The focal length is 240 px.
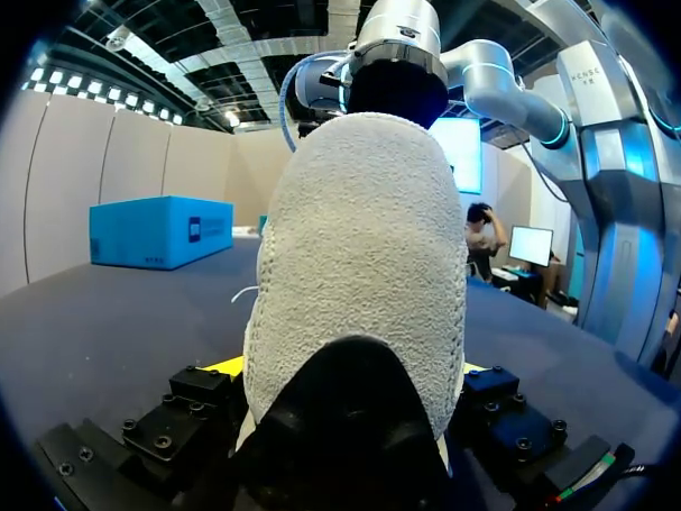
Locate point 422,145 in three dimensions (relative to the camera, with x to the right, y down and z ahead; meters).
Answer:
(0.030, -0.041, 0.077)

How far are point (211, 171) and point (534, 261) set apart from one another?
3634 millimetres

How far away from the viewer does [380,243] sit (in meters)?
0.070

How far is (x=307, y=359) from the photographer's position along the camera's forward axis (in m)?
0.063

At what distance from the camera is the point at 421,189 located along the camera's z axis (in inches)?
2.91

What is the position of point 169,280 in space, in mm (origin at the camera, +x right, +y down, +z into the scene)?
(-279, 37, 313)

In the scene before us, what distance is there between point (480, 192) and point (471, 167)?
0.206 metres

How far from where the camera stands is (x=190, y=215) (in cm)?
42.8

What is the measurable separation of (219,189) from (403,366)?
9.474 feet

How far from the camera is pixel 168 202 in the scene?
1.133 feet

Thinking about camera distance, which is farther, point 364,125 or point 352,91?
point 352,91

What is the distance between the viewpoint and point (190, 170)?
209.2 centimetres

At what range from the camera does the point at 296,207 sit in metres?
0.077

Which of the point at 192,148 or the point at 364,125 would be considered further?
the point at 192,148

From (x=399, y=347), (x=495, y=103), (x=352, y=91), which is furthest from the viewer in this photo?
(x=495, y=103)

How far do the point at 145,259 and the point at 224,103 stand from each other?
5921 millimetres

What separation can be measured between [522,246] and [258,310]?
2.789 m

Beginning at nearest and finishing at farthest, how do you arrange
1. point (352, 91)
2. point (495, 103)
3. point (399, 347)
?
point (399, 347)
point (352, 91)
point (495, 103)

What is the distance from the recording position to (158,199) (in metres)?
0.339

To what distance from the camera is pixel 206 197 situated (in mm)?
2331

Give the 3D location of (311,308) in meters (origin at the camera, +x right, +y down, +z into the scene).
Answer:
(-0.009, 0.015, 0.068)

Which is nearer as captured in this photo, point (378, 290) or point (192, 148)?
point (378, 290)

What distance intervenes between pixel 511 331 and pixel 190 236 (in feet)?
1.907
